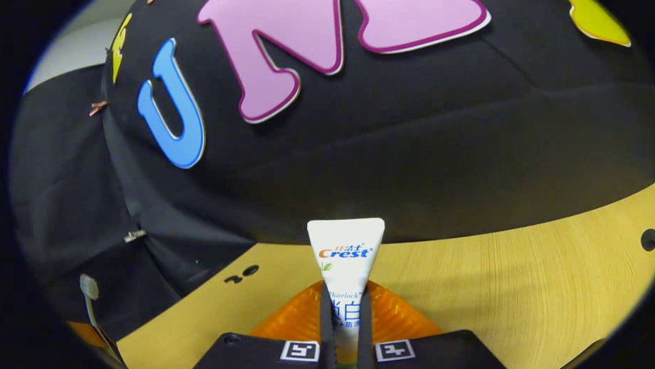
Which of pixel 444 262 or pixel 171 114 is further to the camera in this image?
pixel 171 114

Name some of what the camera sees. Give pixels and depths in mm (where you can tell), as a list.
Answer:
- toothpaste tube (344, 257): 123 mm
- toothbrush (90, 293)
- table (526, 285)

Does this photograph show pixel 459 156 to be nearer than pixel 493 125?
No

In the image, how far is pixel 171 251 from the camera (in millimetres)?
736

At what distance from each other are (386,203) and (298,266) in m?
0.267

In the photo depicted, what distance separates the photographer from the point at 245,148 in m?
0.369

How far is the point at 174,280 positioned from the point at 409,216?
1.022m

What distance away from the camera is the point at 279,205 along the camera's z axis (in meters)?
0.437

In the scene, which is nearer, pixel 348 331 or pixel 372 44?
pixel 348 331

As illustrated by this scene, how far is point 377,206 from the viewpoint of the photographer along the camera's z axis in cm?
33.3

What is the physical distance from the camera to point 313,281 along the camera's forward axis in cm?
38.4

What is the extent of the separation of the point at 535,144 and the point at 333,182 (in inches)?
11.16

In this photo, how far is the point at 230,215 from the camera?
1.880 ft

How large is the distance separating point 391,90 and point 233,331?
487 millimetres

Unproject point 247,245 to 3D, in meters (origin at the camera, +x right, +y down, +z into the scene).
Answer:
(-0.268, 0.230, 0.697)

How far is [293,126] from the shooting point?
30.1 cm

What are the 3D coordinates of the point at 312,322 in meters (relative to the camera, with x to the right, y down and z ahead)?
(-0.008, 0.074, 0.089)

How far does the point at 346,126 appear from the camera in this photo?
270 mm
